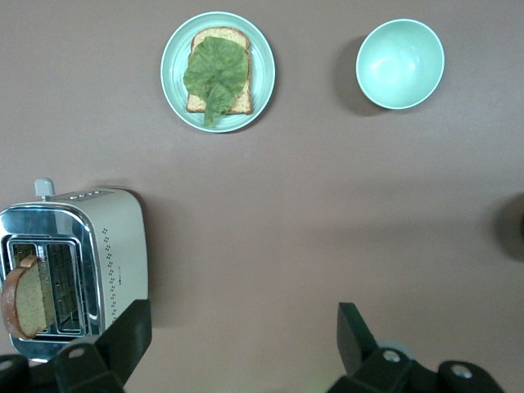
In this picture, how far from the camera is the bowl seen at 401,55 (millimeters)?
I'd estimate 529 millimeters.
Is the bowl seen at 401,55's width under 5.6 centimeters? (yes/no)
No.
